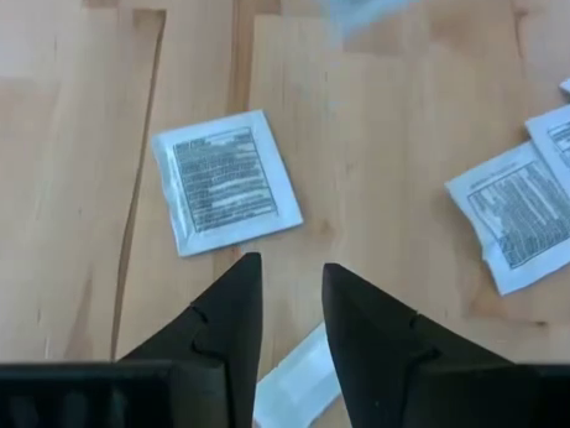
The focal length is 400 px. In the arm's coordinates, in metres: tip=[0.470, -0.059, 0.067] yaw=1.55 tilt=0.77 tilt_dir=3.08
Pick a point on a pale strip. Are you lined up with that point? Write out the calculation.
Pale strip: pixel (291, 381)
Spot straight below the gripper: (277, 309)
Gap right in the image: about 0.005 m
Gap up in the image: about -0.025 m
Image right, in the arm's axes = (cos(yaw), sin(yaw)) = (cos(1.55), sin(1.55)) = (0.021, 1.000)
Image up, in the arm's axes = (-sin(yaw), cos(yaw)) = (-1.000, 0.021)
Move = gap right * image right + gap up * image up = 0.005 * (0.021, 1.000) + (-0.025) * (-1.000, 0.021) = (0.025, 0.004) m
Goal = tip + move = (0.470, -0.059) + (0.025, 0.004) = (0.495, -0.055) m
Distance to move = sqrt(0.025^2 + 0.004^2) = 0.025 m
Lined up (within 0.02 m)? 0.025 >= 0.02, so no
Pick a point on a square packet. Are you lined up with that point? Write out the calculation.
Square packet: pixel (224, 179)
Spot straight below the gripper: (277, 309)
Gap right in the image: about -0.021 m
Gap up in the image: about 0.053 m
Image right, in the arm's axes = (cos(yaw), sin(yaw)) = (cos(1.55), sin(1.55)) = (0.021, 1.000)
Image up, in the arm's axes = (-sin(yaw), cos(yaw)) = (-1.000, 0.021)
Move = gap right * image right + gap up * image up = -0.021 * (0.021, 1.000) + 0.053 * (-1.000, 0.021) = (-0.053, -0.020) m
Goal = tip + move = (0.470, -0.059) + (-0.053, -0.020) = (0.417, -0.079) m
Distance to move = sqrt((-0.053)^2 + (-0.020)^2) = 0.057 m
Lined up (within 0.02 m)? 0.057 >= 0.02, so no
